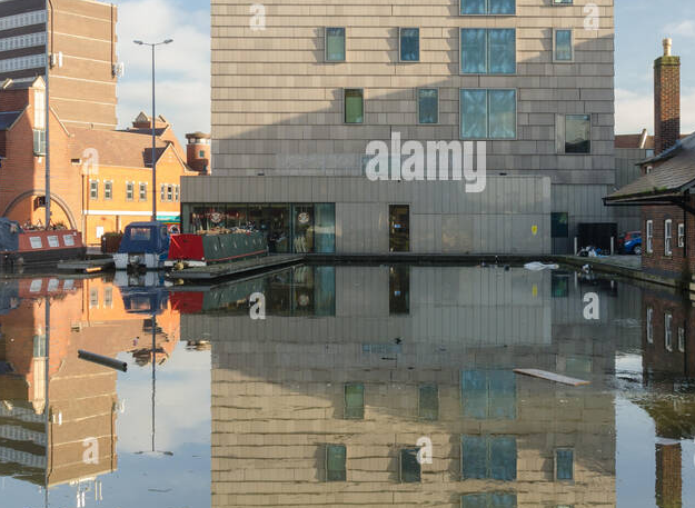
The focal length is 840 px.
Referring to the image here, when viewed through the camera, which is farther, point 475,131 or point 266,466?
point 475,131

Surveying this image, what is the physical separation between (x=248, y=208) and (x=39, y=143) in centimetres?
2452

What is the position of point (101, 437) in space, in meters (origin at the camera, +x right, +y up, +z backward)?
(-2.56, -1.91, -9.25)

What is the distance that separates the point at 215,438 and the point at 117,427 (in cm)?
129

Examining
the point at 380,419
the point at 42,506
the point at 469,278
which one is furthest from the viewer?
the point at 469,278

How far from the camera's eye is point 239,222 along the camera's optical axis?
2045 inches

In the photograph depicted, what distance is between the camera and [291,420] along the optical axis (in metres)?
9.61

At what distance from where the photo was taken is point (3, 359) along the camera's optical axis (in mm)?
14279

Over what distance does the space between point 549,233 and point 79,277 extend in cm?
2645

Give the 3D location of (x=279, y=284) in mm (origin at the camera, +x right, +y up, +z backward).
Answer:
(-2479, -1093, -31957)

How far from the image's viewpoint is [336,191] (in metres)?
50.5

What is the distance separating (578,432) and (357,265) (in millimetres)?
37393

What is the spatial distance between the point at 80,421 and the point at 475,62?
142 ft

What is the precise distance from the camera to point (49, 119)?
5470 cm

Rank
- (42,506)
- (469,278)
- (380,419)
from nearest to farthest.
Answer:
1. (42,506)
2. (380,419)
3. (469,278)

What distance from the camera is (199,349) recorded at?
15.3 metres

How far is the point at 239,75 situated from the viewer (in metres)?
50.9

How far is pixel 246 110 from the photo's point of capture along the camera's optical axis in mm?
51127

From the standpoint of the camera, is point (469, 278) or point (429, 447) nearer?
point (429, 447)

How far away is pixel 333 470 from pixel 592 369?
6.33m

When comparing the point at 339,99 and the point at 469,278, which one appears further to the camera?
the point at 339,99

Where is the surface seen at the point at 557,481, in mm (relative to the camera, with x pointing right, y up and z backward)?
(1802, -1946, -7184)

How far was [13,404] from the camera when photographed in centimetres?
1089
